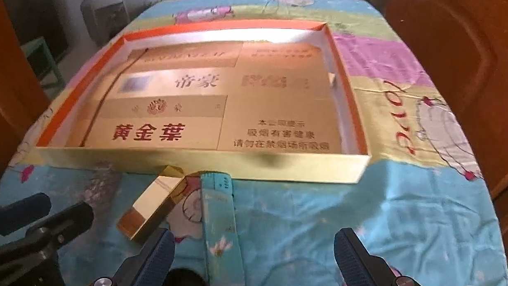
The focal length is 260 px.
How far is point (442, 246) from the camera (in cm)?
14.6
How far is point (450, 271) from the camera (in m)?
0.13
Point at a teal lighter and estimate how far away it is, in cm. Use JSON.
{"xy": [223, 248], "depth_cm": 15.1}
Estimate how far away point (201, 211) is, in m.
0.17
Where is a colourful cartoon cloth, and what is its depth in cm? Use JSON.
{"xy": [420, 209], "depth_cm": 16.6}
